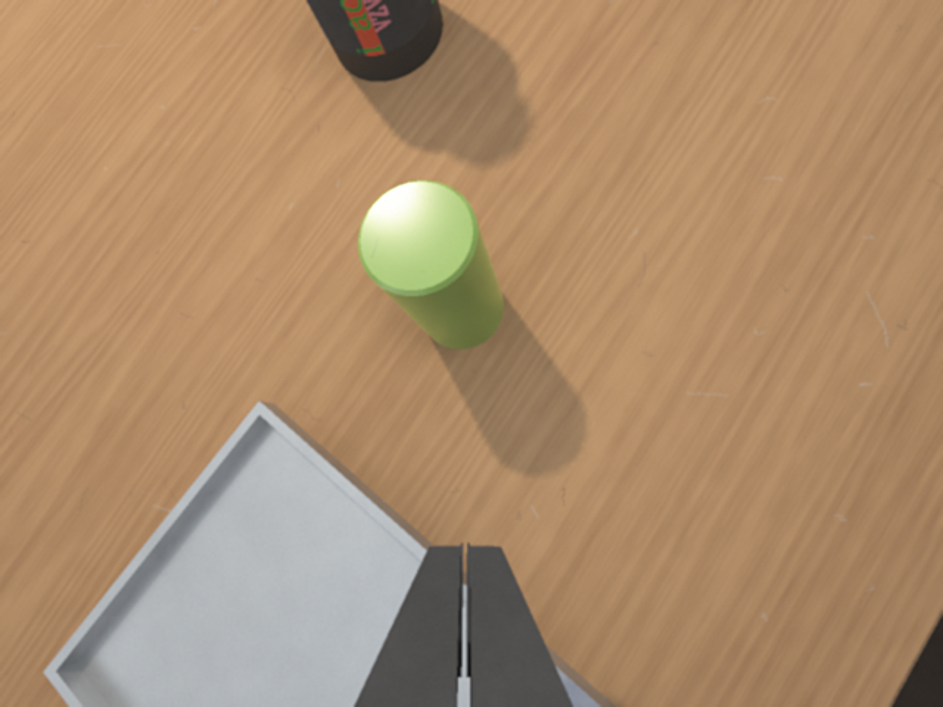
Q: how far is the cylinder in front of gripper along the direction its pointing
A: Around 3.0 centimetres.
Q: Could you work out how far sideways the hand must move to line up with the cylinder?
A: Left: 0.8 centimetres.
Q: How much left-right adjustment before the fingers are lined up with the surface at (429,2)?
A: Left: 1.5 centimetres.
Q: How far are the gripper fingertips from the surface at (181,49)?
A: Around 27.6 centimetres.
